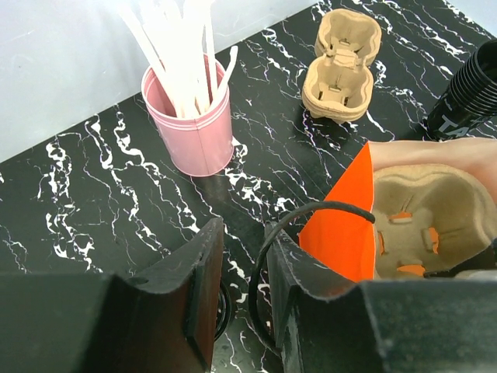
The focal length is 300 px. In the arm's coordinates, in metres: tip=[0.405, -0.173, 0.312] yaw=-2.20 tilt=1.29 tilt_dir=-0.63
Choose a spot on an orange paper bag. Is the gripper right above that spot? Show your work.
Orange paper bag: pixel (337, 237)
Going straight down, the gripper lands at: (245, 291)
Gap right in the image ≈ 0.073 m
Gap up in the image ≈ 0.022 m
Image right, in the arm's axes = (cos(yaw), sin(yaw)) = (cos(-2.20), sin(-2.20)) = (-0.589, -0.808)
Image up, in the arm's axes = (-sin(yaw), cos(yaw)) = (0.808, -0.589)
Move = gap right × image right + gap up × image up = 0.073 × (-0.589, -0.808) + 0.022 × (0.808, -0.589) = (-0.025, -0.072) m
New position = tip + move = (0.405, -0.173) + (-0.025, -0.072) = (0.380, -0.245) m
Length of the move = √((-0.025)² + (-0.072)²) = 0.076 m
Lined up (within 0.02 m)? 0.076 ≥ 0.02, so no
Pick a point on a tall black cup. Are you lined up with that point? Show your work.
Tall black cup: pixel (467, 104)
Going straight down, the gripper lands at: (245, 291)
Gap right in the image ≈ 0.311 m
Gap up in the image ≈ 0.244 m
Image right, in the arm's axes = (cos(yaw), sin(yaw)) = (cos(-2.20), sin(-2.20)) = (-0.589, -0.808)
Image up, in the arm's axes = (-sin(yaw), cos(yaw)) = (0.808, -0.589)
Move = gap right × image right + gap up × image up = 0.311 × (-0.589, -0.808) + 0.244 × (0.808, -0.589) = (0.014, -0.395) m
New position = tip + move = (0.405, -0.173) + (0.014, -0.395) = (0.419, -0.568) m
Length of the move = √(0.014² + (-0.395)²) = 0.395 m
Lined up (within 0.02 m)? 0.395 ≥ 0.02, so no
